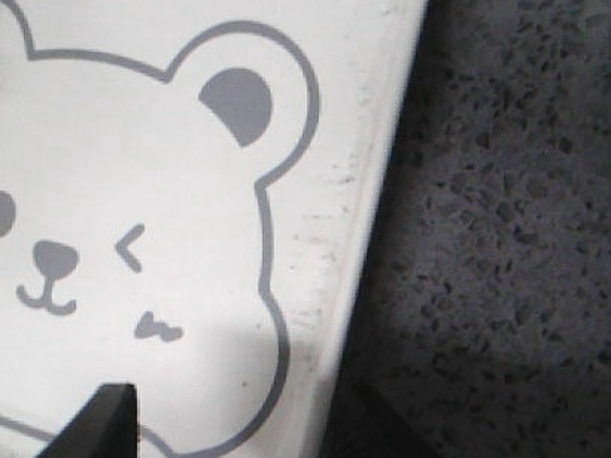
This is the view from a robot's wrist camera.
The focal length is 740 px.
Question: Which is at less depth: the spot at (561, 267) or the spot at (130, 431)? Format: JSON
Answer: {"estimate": "spot at (130, 431)"}

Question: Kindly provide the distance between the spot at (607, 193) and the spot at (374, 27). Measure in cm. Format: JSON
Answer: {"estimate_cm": 4.9}

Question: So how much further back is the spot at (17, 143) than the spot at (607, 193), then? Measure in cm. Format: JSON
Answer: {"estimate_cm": 2.3}

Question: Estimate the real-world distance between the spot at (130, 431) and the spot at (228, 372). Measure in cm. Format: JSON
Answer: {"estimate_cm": 3.5}

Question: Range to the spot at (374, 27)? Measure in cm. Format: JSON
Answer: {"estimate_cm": 13.6}

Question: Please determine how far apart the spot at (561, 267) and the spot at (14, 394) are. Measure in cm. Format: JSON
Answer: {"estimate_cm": 10.8}

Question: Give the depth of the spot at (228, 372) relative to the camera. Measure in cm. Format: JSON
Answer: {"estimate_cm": 13.7}

